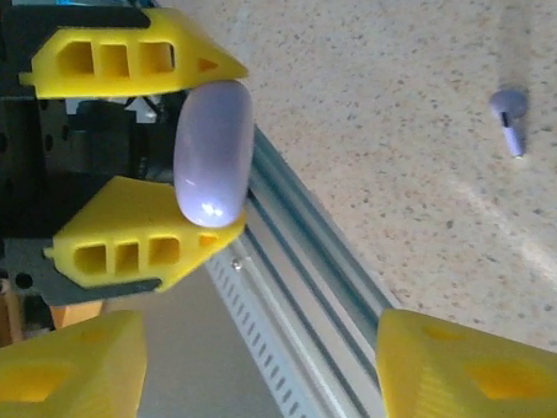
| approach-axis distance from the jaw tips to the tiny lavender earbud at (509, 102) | 0.15m |
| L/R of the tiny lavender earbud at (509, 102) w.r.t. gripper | Right |
